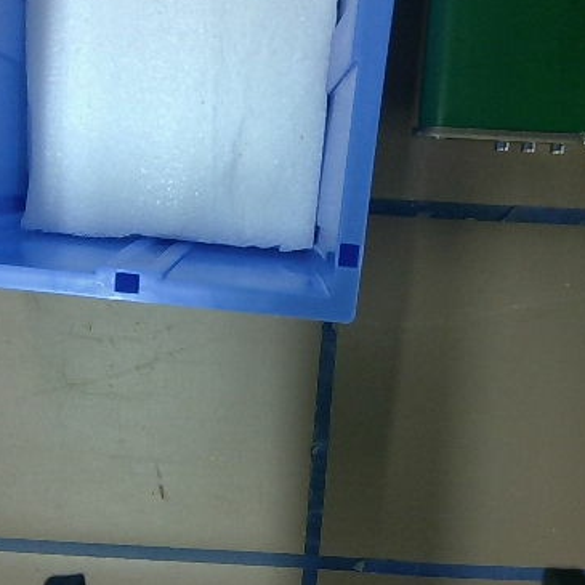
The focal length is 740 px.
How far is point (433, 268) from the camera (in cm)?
45.8
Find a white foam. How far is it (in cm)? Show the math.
Pixel: (177, 50)
Edge pixels: (28, 78), (324, 94)
Apparent size = sqrt((324 - 28)^2 + (94 - 78)^2) = 296 px
Real size ≈ 16.1 cm
Distance = focal length * real size / apparent size = 740 * 16.1 / 296 = 40.3 cm
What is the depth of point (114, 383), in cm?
47.3
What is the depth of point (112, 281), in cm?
31.9
